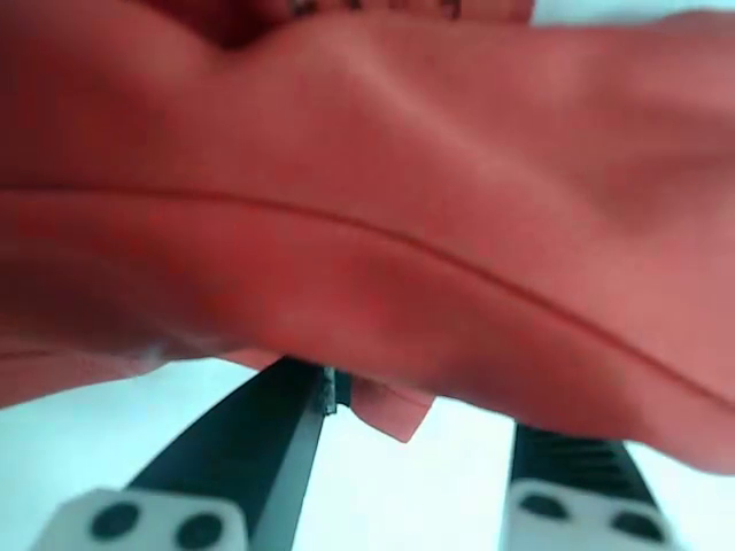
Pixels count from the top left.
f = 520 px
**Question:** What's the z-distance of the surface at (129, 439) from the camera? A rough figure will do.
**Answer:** Its depth is about 13 centimeters.

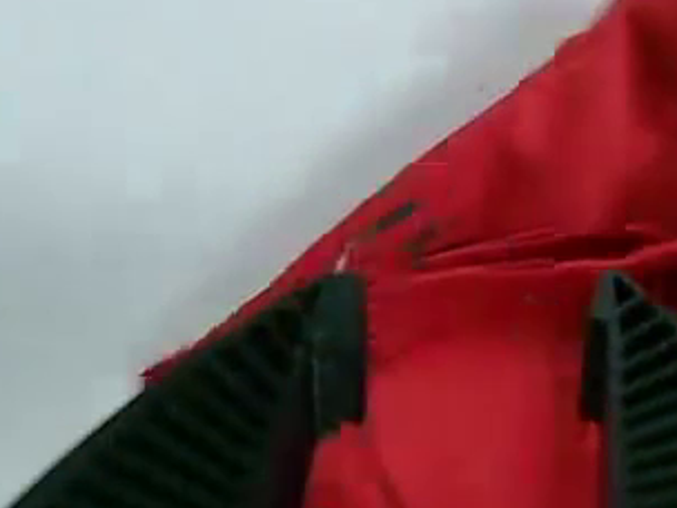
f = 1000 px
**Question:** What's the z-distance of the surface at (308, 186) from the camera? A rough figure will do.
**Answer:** Its depth is about 23 centimeters.

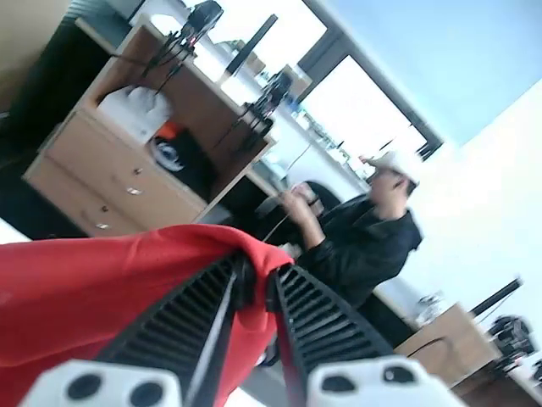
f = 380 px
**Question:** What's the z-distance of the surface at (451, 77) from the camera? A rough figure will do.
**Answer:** Its depth is about 236 centimeters.

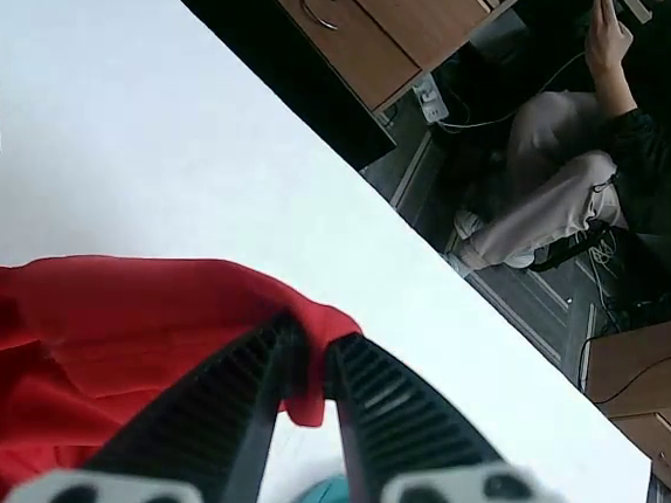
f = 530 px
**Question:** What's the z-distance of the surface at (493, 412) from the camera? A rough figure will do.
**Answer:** Its depth is about 44 centimeters.

